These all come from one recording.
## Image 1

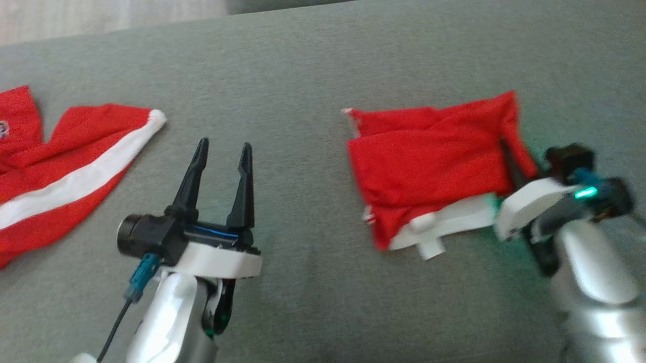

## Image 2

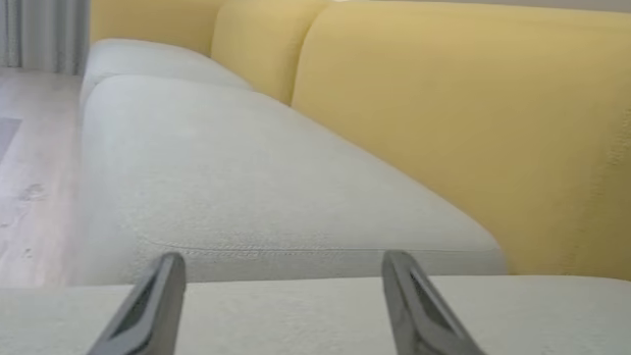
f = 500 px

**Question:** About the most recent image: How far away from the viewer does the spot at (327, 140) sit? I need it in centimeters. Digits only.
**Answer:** 104.9

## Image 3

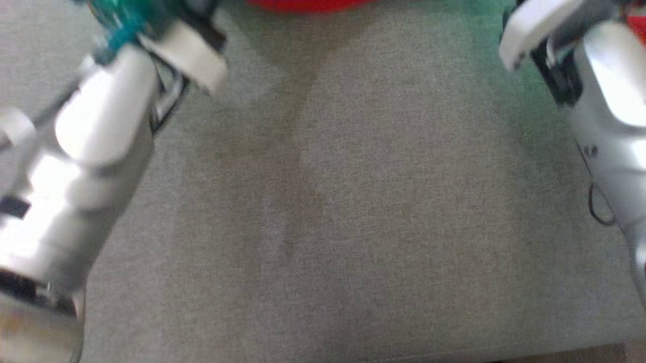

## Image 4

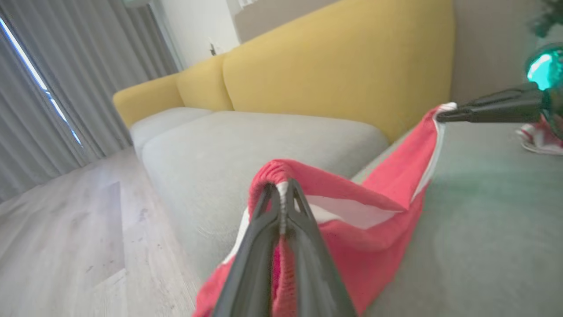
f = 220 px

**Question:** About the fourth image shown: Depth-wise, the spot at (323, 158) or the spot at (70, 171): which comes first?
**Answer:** spot at (323, 158)

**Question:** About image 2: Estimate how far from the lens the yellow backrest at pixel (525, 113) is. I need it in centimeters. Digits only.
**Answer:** 79.9

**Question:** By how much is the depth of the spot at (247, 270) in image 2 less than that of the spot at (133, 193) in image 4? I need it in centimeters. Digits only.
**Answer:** 91.4

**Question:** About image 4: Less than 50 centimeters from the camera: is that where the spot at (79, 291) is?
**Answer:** No.

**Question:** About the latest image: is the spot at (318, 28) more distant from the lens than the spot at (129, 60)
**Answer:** No.

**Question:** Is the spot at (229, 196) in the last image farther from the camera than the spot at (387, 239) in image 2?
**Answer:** No.

